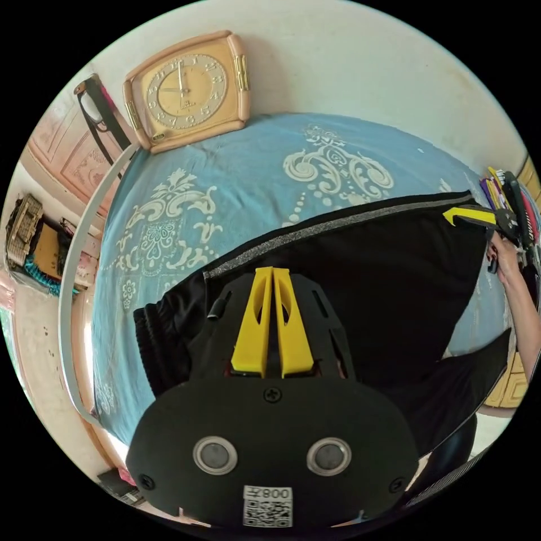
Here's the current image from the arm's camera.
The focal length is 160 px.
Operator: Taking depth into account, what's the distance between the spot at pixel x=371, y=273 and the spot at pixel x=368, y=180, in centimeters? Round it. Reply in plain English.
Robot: A string stretched from the spot at pixel x=371, y=273 to the spot at pixel x=368, y=180 would measure 24 cm.
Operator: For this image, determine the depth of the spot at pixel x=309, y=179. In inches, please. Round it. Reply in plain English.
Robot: The camera is separated from the spot at pixel x=309, y=179 by 12 in.
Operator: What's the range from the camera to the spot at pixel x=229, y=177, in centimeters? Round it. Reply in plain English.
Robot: The camera sees the spot at pixel x=229, y=177 at a depth of 32 cm.
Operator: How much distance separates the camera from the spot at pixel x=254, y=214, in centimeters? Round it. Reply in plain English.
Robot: Seen from the camera, the spot at pixel x=254, y=214 lies at a depth of 28 cm.
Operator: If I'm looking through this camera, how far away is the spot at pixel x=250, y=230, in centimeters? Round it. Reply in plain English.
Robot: From the lens, the spot at pixel x=250, y=230 is about 27 cm away.
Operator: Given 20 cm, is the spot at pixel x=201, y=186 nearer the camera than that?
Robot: No
